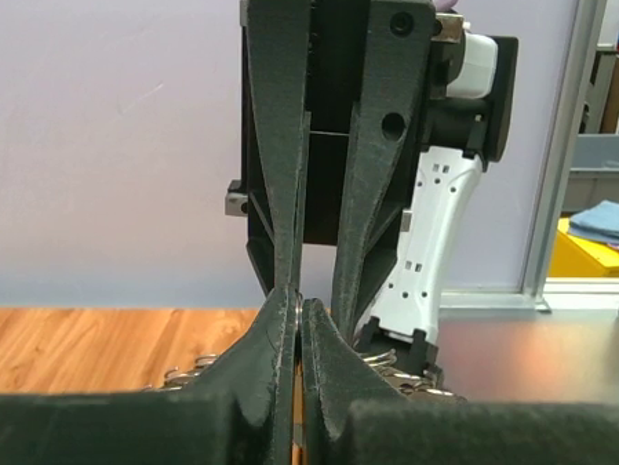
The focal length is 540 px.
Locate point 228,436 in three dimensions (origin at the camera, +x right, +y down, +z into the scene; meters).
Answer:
(-0.006, 0.015, 0.040)

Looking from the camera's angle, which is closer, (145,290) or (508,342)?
(508,342)

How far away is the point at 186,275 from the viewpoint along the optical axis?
2.865ft

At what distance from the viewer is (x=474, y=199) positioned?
80.7cm

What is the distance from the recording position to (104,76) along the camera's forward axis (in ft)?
2.42

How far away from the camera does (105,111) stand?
75.8 centimetres

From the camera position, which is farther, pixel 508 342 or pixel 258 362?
pixel 508 342

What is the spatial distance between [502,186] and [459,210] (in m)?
0.29

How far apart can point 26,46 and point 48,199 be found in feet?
0.74

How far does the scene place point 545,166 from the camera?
2.529 feet

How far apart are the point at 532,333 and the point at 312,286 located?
0.34 metres

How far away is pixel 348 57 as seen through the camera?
19.1 centimetres

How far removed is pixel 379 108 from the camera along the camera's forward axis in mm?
179

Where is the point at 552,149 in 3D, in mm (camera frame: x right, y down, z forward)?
(340, -116, 757)

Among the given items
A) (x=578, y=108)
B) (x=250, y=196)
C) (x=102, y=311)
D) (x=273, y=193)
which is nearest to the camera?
(x=273, y=193)

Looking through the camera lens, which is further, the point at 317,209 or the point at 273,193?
the point at 317,209

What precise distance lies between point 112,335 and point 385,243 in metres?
0.65

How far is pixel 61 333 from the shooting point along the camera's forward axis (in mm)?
777

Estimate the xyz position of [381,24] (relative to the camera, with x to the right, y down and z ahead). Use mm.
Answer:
(23, -68, 177)

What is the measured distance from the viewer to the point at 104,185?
0.81 meters

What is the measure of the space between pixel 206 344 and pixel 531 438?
0.75m

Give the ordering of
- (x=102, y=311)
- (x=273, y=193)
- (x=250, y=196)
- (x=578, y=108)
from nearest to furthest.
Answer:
(x=273, y=193)
(x=250, y=196)
(x=578, y=108)
(x=102, y=311)

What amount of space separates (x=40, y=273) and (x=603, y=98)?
423.5cm
